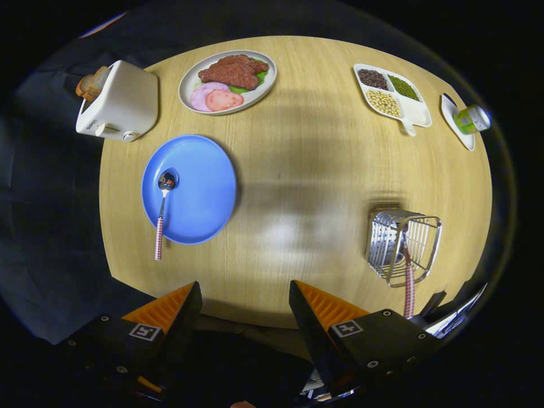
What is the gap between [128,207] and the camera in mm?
340

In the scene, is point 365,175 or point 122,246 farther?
point 122,246

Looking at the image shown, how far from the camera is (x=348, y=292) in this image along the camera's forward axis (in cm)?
28.3

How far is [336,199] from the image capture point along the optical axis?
0.276 meters

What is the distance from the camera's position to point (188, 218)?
1.013ft

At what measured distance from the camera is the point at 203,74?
10.56 inches

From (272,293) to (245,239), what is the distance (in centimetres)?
12.9

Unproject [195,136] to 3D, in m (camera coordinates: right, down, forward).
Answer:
(-0.122, -0.131, 0.273)

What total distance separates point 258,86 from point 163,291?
0.552 m

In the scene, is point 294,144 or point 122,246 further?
point 122,246

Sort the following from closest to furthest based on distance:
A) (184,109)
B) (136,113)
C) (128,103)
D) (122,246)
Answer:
1. (128,103)
2. (136,113)
3. (184,109)
4. (122,246)

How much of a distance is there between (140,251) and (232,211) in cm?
26.8

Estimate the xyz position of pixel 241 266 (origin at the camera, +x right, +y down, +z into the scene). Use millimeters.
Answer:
(-52, 126, 309)

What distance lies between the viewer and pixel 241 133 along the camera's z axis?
291 mm

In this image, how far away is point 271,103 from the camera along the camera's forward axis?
0.280 meters

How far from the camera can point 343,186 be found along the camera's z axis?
10.76 inches

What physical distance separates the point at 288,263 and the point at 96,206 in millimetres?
810

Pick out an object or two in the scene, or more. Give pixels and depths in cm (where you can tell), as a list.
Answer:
- fork [409,289]
- blue plate [199,190]: 30.2 cm
- round pale-wood table [307,187]: 28.2 cm
- toaster [119,103]: 18.9 cm
- wire cutlery holder [399,243]
- spoon [162,212]: 29.0 cm
